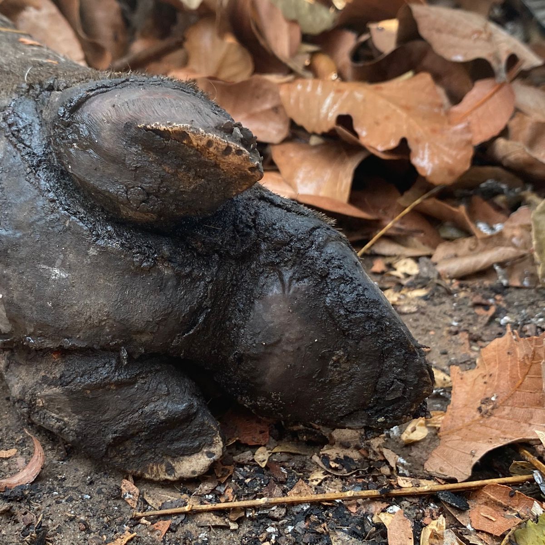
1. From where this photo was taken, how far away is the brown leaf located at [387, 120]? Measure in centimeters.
It's 50.6 centimeters away.
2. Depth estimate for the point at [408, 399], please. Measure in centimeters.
It's 35.9 centimeters away.
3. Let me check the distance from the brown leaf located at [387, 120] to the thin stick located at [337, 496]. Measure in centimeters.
I get 23.7 centimeters.
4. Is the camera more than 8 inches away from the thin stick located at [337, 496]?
yes
